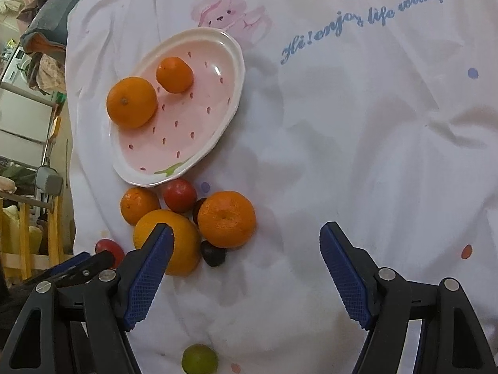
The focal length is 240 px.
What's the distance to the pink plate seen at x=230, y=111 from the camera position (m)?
0.209m
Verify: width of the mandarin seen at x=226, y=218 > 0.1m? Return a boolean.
False
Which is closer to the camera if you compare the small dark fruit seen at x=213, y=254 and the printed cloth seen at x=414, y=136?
The printed cloth
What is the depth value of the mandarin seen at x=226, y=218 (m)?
0.176m
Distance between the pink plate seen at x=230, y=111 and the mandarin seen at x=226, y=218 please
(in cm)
9.2cm
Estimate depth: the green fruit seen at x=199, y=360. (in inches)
5.9in
